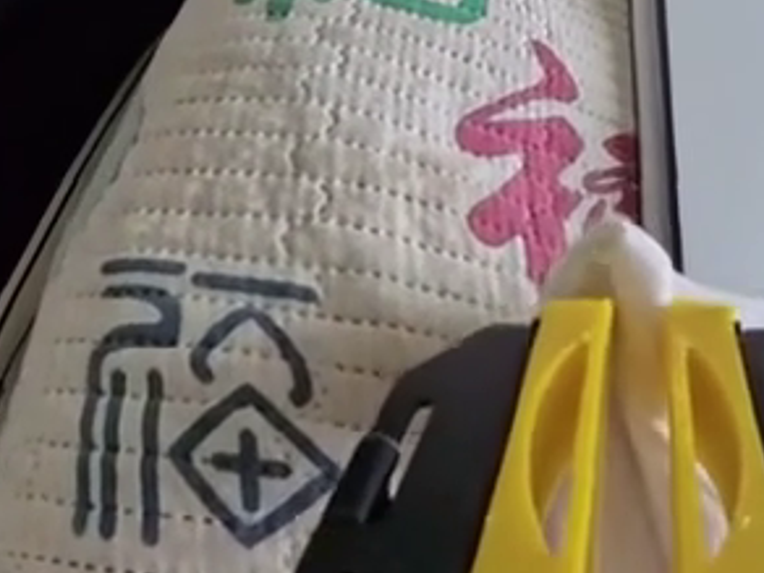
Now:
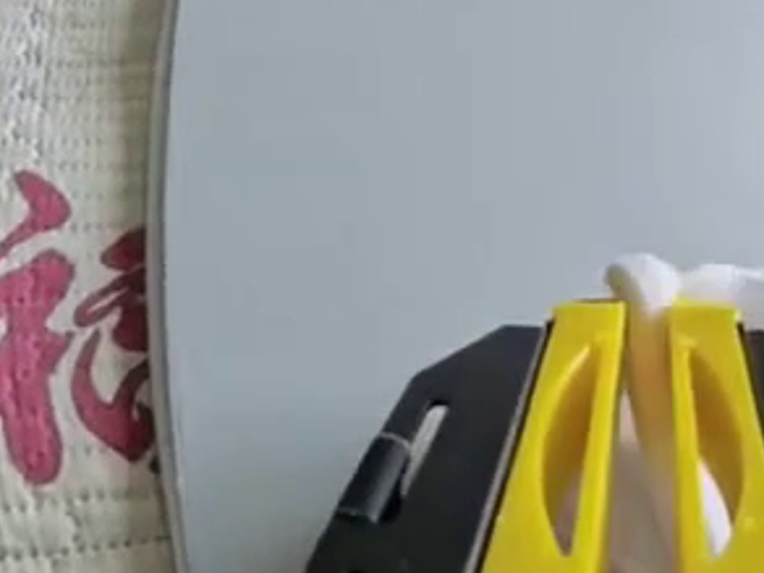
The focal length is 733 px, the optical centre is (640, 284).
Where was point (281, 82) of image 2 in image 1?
[743, 66]
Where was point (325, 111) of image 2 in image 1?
out of view
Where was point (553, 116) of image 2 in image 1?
out of view
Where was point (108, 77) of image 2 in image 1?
out of view
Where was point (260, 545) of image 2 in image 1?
hidden
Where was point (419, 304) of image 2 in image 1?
out of view
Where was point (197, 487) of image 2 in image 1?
hidden
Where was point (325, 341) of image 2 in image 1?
out of view
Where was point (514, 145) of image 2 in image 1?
out of view
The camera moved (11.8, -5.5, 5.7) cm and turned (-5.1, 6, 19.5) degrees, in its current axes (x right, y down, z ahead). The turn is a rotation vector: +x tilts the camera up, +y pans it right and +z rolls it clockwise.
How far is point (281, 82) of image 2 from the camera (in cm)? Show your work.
Same point in image 1: (743, 66)
Lens distortion: too large to triangulate
Depth by eye: about 27.1 cm
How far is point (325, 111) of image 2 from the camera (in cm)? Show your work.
Same point in image 1: out of view, so can't triangulate
Depth by eye: about 27.3 cm
